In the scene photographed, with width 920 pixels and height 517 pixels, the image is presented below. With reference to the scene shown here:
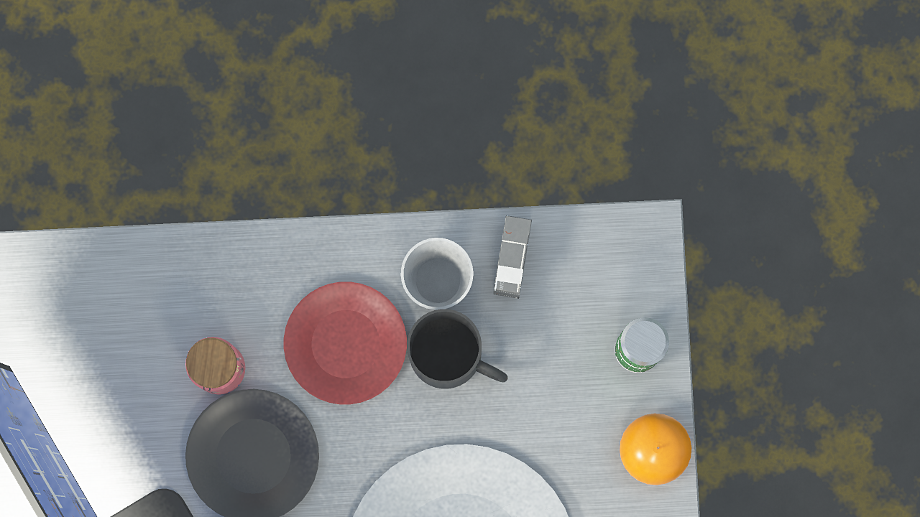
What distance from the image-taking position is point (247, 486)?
3119 mm

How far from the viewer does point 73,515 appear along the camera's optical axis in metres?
2.821

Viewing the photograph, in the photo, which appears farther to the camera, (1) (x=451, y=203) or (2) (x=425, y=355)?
(1) (x=451, y=203)

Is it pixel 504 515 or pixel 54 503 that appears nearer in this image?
pixel 54 503

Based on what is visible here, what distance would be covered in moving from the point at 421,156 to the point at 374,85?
0.119m

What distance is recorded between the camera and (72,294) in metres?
3.146

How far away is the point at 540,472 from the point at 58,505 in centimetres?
61.5

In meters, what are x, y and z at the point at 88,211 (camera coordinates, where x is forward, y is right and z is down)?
(3.773, -0.511, -0.065)

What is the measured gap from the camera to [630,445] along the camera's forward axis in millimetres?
3063

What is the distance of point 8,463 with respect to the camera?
264.2 centimetres

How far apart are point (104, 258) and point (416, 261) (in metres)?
0.361

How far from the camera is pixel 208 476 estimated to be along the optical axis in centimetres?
311.3

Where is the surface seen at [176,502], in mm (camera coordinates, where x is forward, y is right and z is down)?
(3112, -321, 276)

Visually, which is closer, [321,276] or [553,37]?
[321,276]

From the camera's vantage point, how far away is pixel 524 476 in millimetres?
3106

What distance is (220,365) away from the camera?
3.033m

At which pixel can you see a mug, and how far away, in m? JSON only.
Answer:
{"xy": [448, 350], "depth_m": 3.134}

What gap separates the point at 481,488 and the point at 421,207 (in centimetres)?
73.9

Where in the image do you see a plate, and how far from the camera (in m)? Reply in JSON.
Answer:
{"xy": [252, 454], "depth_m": 3.123}
